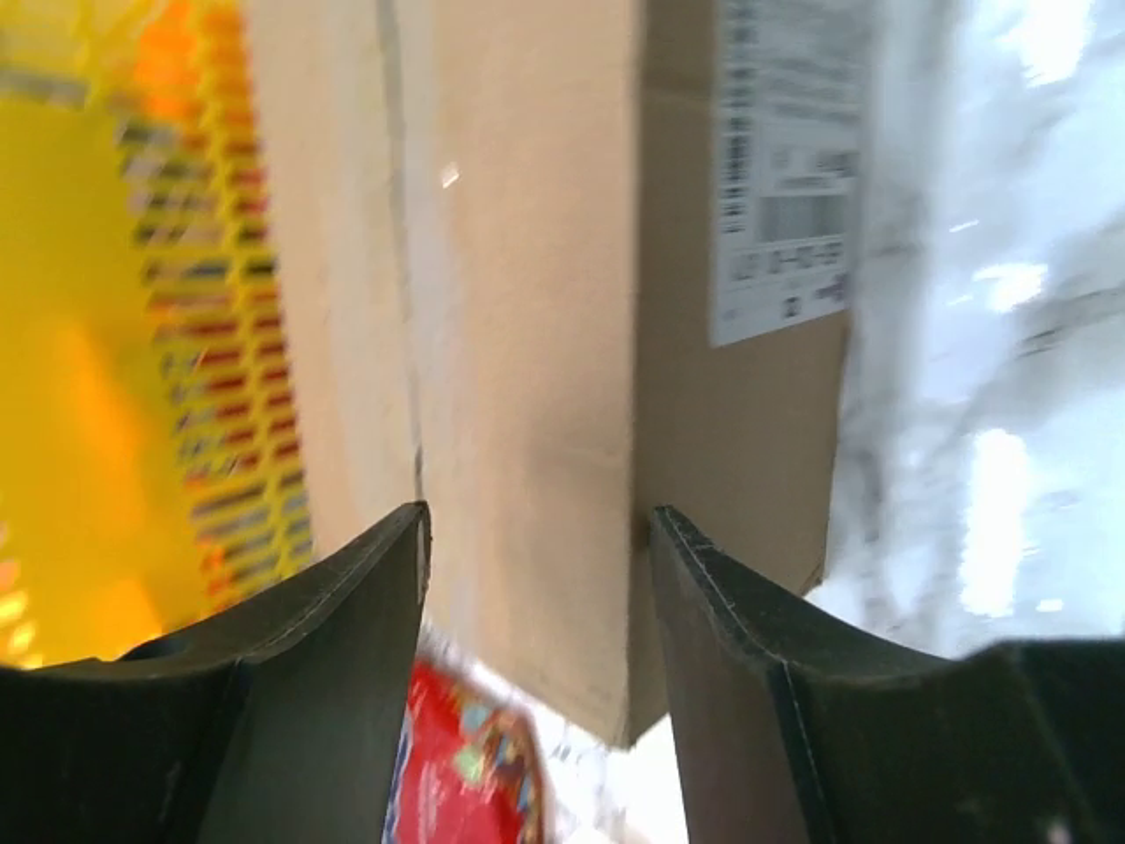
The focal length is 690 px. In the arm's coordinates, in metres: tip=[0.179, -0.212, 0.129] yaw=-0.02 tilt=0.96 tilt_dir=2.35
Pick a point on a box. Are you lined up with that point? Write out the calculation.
Box: pixel (501, 206)
Going straight down, the gripper lands at: (578, 502)
Offset right in the picture ≈ -0.024 m
Offset up in the picture ≈ 0.065 m
Picture right, in the arm's axes = (cos(yaw), sin(yaw)) = (cos(-0.02), sin(-0.02)) = (1.000, -0.020)
Picture up, in the arm's axes = (-sin(yaw), cos(yaw)) = (0.020, 1.000)
Move = offset right × picture right + offset up × picture up = -0.024 × (1.000, -0.020) + 0.065 × (0.020, 1.000) = (-0.023, 0.065) m
Target = tip + move = (0.179, -0.212) + (-0.023, 0.065) = (0.156, -0.147) m
Length of the move = √((-0.023)² + 0.065²) = 0.069 m
Lined up (within 0.02 m)? 0.069 ≥ 0.02, so no
